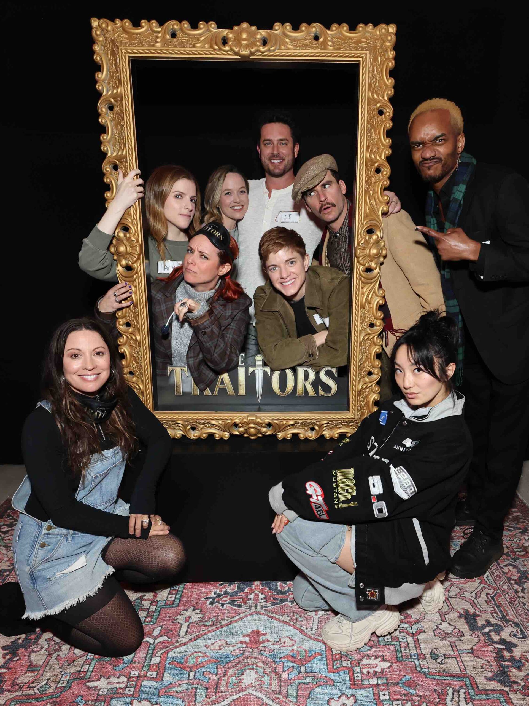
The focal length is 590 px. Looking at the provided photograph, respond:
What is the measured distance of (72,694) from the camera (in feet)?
7.54

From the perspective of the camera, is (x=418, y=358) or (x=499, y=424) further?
(x=499, y=424)

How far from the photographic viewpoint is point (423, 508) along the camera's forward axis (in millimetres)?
2361

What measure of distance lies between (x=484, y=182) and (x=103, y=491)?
2.17 m

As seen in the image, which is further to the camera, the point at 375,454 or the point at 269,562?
the point at 269,562

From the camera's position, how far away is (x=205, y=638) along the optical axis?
2.57 meters

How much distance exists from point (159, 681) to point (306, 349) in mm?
1523

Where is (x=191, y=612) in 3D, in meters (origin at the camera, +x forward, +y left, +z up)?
(2.75, 0.34, -1.20)

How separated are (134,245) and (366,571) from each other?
171 cm

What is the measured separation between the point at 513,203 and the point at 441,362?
86 cm

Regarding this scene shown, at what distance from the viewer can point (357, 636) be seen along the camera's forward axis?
8.09 feet

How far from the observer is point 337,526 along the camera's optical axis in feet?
8.06

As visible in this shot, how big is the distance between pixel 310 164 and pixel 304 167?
0.03 meters

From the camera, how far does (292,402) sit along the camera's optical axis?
2867mm

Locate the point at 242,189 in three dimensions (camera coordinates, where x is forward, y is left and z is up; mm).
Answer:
(2799, 103, 772)

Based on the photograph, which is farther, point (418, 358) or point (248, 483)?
point (248, 483)

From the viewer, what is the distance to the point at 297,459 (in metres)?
2.82

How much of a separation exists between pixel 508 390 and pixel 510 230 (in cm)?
76

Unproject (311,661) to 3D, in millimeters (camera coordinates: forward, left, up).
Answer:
(2443, -194, -1269)

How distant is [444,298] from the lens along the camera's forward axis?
2875mm

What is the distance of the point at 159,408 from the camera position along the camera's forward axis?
2.89 meters
